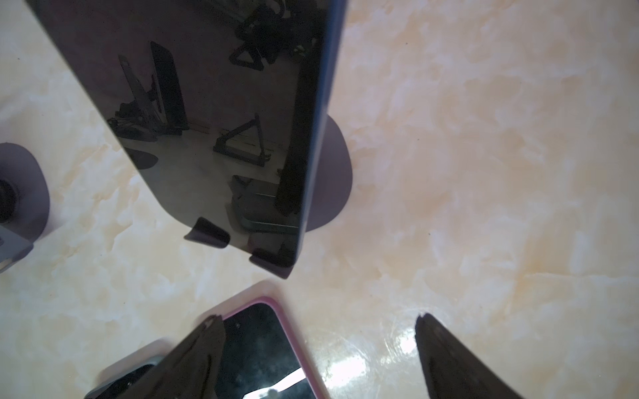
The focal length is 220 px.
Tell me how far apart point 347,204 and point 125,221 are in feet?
0.544

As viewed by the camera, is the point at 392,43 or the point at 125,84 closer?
the point at 125,84

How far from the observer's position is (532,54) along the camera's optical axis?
14.2 centimetres

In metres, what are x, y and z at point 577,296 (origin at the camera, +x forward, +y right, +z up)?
(0.137, 0.159, -0.055)

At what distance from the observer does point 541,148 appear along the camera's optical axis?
0.461 ft

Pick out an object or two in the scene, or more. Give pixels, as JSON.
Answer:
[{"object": "dark phone", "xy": [207, 103]}]

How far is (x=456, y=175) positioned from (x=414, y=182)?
0.088ft

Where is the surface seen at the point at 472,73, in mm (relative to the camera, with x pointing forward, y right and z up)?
(145, 101, 77)

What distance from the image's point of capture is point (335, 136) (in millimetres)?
152

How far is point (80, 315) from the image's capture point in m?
0.170

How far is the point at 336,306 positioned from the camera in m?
0.151

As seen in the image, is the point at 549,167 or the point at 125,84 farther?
the point at 549,167

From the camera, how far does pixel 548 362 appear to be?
0.450 feet

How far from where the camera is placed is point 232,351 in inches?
5.75

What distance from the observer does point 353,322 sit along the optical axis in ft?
0.490

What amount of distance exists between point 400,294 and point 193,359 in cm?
12.0

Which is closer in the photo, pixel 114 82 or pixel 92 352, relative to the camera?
pixel 114 82

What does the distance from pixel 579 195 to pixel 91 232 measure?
0.338 metres
